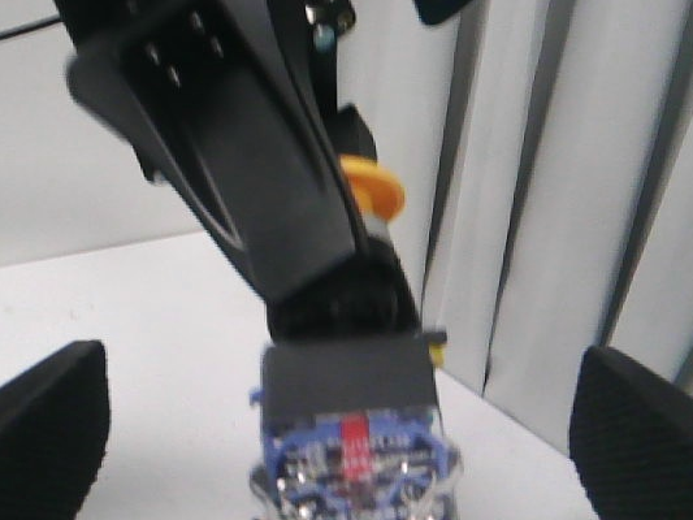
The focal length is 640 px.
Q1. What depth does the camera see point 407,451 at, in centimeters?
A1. 14.5 centimeters

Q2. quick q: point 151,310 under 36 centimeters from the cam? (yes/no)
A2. no

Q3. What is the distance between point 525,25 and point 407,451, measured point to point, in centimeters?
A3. 53.8 centimeters

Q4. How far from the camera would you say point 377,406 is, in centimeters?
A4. 14.5 centimeters

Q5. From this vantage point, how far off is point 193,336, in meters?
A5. 0.820 meters

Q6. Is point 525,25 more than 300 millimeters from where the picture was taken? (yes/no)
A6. yes

